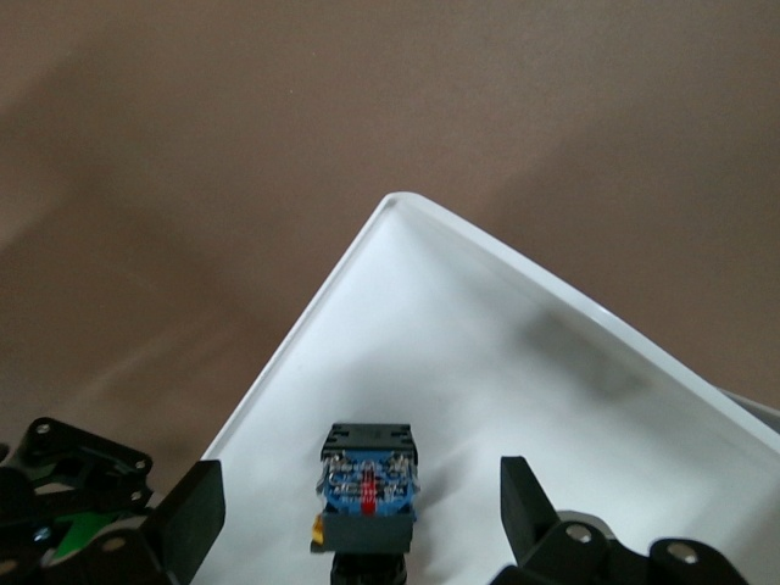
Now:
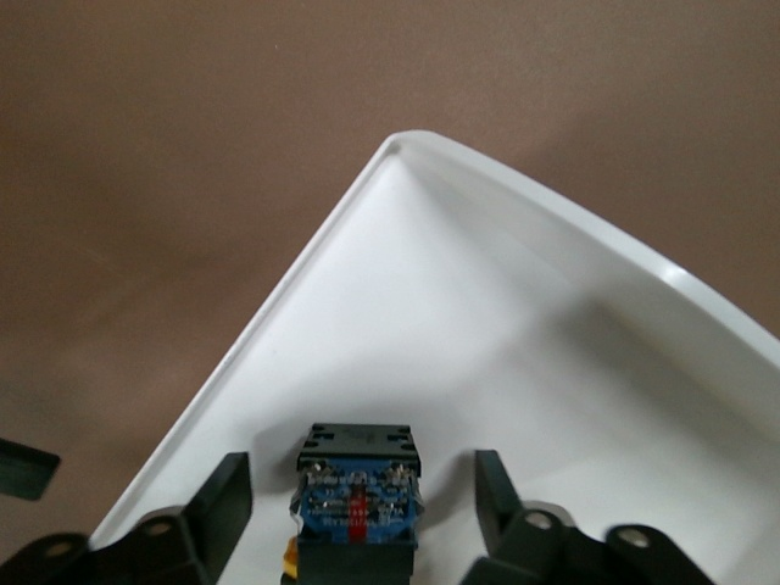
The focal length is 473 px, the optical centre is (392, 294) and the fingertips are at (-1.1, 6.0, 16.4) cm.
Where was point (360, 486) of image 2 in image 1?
[370, 471]
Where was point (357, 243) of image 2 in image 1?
[363, 277]
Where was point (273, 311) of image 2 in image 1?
[297, 336]
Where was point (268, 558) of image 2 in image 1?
[301, 529]
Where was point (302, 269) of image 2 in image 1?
[320, 302]
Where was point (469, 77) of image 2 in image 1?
[463, 111]
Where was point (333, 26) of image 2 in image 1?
[340, 70]
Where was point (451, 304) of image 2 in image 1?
[442, 325]
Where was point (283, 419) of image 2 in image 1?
[309, 418]
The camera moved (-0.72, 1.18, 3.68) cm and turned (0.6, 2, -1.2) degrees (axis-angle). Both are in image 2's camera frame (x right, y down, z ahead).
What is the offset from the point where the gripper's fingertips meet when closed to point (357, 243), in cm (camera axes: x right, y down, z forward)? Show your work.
In image 1: (363, 277)
Lens distortion: small
Without the rotation = (363, 277) rotated by (-0.6, -2, 1.2) degrees = (347, 281)
Parallax in y = 281 - 243 = 38 px
Pixels from centre = 281 - 294 = -13 px
Depth = (focal length * move down - pixels from centre * move ahead) / parallax = (473 * 1.18 - (-13) * 3.68) / 38 = (558.14 - (-47.84)) / 38 = 605.98 / 38 = 15.9 cm
Right of the camera = (x - centre x) * depth / focal length = (357 - 392) * 15.9 / 473 = -1.2 cm
Down from the camera = (y - centre y) * depth / focal length = (243 - 294) * 15.9 / 473 = -1.7 cm
From the fingertips = (right, down, depth) - fingertips = (-1.2, -1.7, 15.9) - (-1.1, 6.0, 16.4) = (-0.1, -7.7, -0.5) cm
Between the fingers? no
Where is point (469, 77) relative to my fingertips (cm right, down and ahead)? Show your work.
In image 1: (463, 111)
Lens distortion: small
Without the rotation = (463, 111) rotated by (-0.6, -2, 1.2) degrees = (450, 119)
Parallax in y = 119 - 77 = 42 px
Pixels from centre = 119 - 294 = -175 px
Depth = (focal length * move down - pixels from centre * move ahead) / parallax = (473 * 1.18 - (-175) * 3.68) / 42 = (558.14 - (-644)) / 42 = 1202.14 / 42 = 28.6 cm
Right of the camera = (x - centre x) * depth / focal length = (469 - 392) * 28.6 / 473 = 4.7 cm
Down from the camera = (y - centre y) * depth / focal length = (77 - 294) * 28.6 / 473 = -13.1 cm
From the fingertips = (right, down, depth) - fingertips = (4.7, -13.1, 28.6) - (-1.1, 6.0, 16.4) = (5.8, -19.1, 12.2) cm
Between the fingers? no
